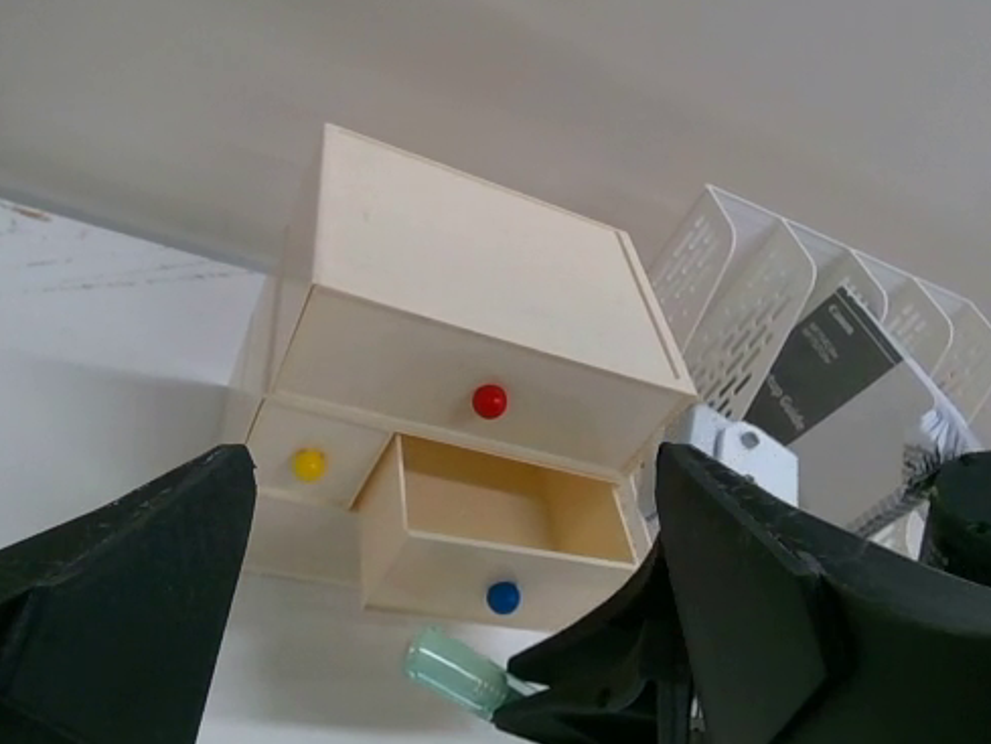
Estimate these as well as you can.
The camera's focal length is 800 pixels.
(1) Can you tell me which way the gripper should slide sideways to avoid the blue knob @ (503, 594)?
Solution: left
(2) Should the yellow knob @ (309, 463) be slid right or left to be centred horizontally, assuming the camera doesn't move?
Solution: right
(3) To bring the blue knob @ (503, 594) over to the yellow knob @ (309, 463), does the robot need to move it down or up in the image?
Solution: up
